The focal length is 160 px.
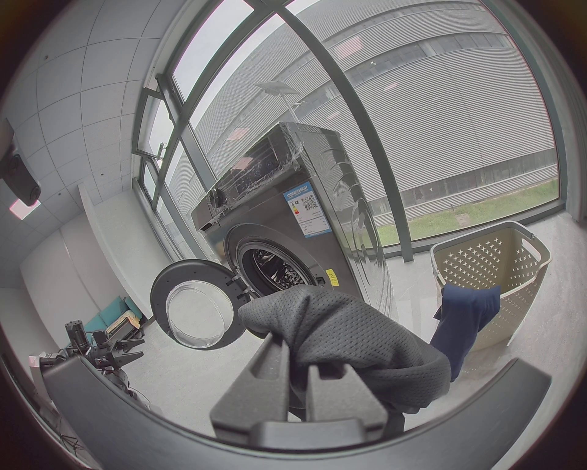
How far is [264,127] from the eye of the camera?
1.03 metres

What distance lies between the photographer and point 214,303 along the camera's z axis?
21.72 inches

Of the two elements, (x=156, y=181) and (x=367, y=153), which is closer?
(x=367, y=153)

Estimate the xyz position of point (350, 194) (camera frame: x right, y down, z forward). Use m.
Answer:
(0.163, -0.118, 0.439)

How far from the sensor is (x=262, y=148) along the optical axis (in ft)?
0.97

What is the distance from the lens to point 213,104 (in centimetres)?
111.9

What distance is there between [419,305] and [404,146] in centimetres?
83.7

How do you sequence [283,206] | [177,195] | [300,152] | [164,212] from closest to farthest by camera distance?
[300,152] → [283,206] → [177,195] → [164,212]

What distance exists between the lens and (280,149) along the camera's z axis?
0.28 metres

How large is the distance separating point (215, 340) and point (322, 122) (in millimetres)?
1269

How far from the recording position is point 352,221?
396 mm

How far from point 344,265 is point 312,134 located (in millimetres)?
313

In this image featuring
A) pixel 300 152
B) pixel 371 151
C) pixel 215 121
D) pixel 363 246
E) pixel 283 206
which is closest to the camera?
pixel 300 152

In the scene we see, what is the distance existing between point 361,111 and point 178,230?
3463mm

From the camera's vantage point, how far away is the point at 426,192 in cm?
76.0

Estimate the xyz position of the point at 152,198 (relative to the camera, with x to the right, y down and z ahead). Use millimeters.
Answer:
(-3215, -824, 2805)

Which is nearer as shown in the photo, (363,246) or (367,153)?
(363,246)

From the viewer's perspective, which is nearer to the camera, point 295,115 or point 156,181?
point 295,115

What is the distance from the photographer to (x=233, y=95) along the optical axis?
3.269 feet

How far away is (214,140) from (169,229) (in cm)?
281.0

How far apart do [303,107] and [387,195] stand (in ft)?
2.46

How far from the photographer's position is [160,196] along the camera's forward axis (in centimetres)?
232.6

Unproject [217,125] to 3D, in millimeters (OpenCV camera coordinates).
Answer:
(-724, -1024, 1218)
